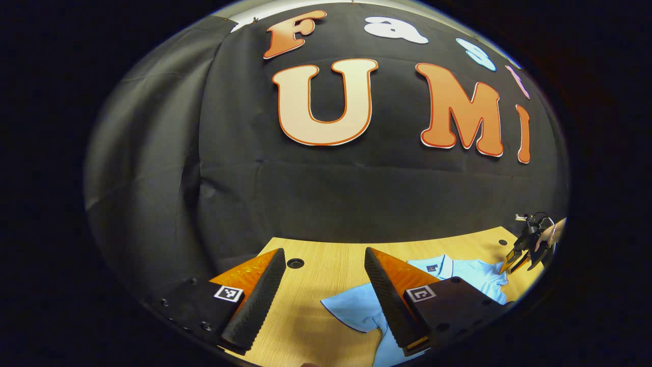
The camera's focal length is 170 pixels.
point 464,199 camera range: 408 mm
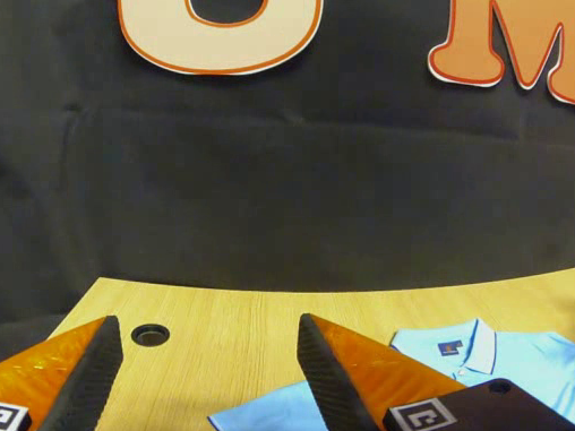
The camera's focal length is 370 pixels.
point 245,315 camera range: 505 mm
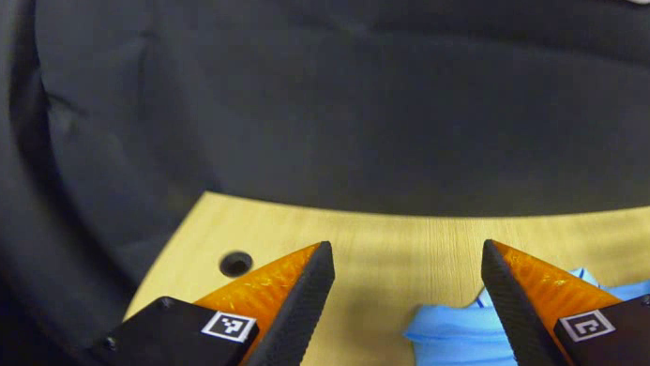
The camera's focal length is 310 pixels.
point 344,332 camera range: 332 mm
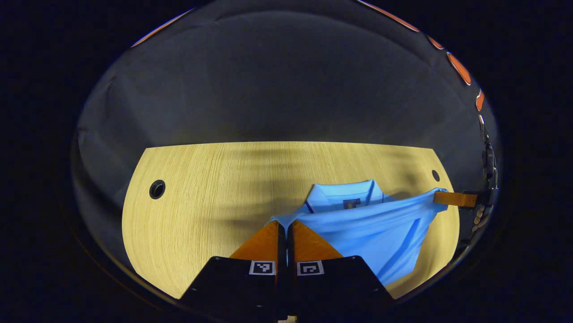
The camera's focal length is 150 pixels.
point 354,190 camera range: 275 mm
